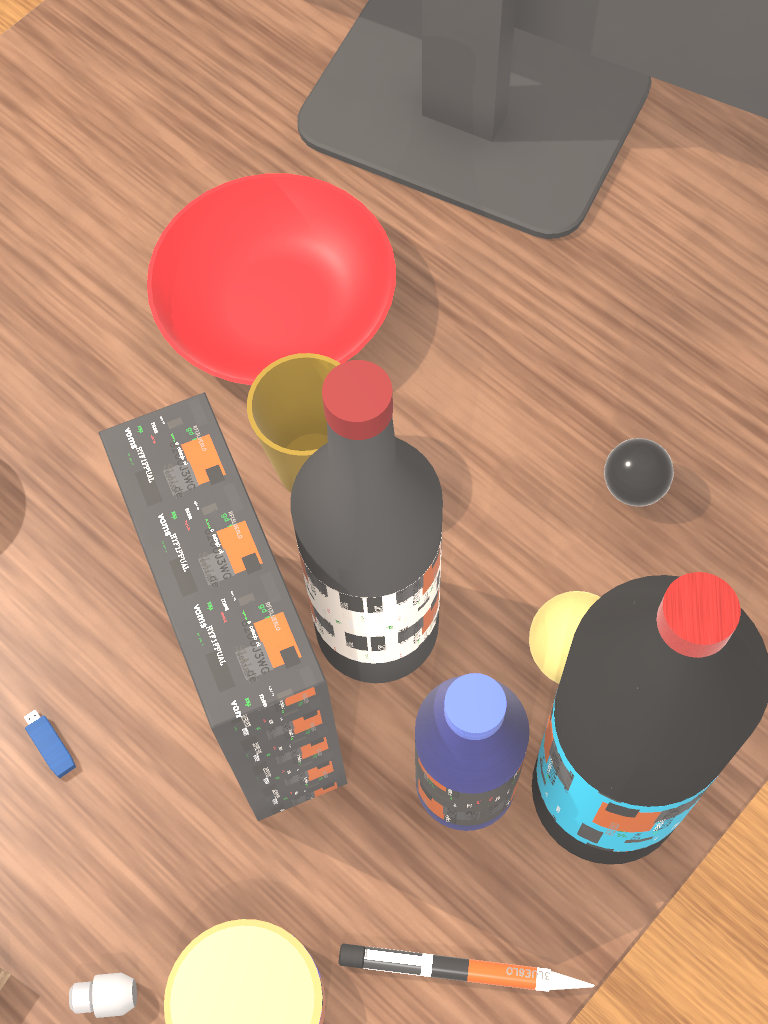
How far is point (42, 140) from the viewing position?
104.4 cm

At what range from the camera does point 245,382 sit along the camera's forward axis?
91.9 cm

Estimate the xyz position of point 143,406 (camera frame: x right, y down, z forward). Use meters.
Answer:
(-0.159, -0.070, 0.955)

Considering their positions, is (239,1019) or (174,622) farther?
(239,1019)

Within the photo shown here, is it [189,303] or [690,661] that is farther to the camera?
[189,303]

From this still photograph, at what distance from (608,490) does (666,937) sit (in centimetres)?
93.9

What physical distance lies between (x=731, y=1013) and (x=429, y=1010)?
0.978 metres

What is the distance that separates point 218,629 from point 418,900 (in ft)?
0.802

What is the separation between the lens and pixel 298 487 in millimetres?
712

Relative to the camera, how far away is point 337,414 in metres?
0.610

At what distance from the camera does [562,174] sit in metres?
1.009

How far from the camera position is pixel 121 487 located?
2.307ft

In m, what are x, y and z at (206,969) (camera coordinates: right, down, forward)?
(-0.095, 0.246, 0.777)

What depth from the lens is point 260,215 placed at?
0.995 m

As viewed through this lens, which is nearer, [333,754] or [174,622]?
[174,622]

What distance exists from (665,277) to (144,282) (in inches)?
14.02

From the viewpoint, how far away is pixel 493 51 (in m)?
0.939
